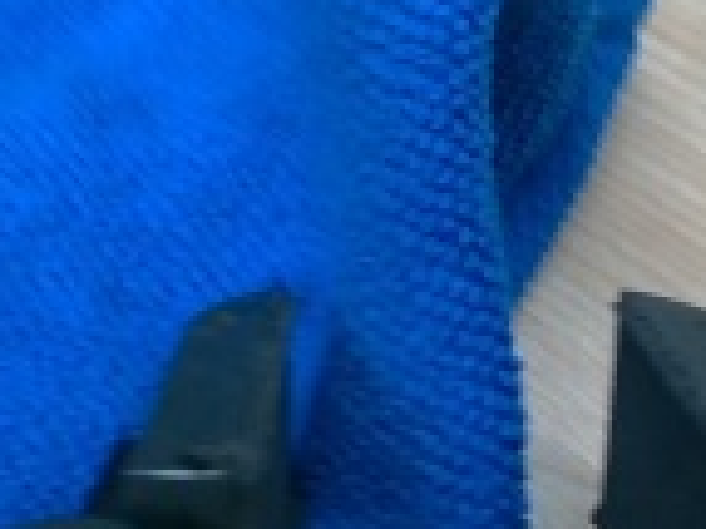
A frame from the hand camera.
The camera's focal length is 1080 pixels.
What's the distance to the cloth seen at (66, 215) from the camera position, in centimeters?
Depth: 12 cm.
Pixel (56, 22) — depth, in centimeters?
15 cm from the camera.
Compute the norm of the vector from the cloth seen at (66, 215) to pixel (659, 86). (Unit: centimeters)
Around 8 cm.
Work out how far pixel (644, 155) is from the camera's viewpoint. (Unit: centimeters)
About 15 cm.
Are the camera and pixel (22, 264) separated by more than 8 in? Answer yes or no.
No
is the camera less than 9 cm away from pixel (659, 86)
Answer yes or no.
No
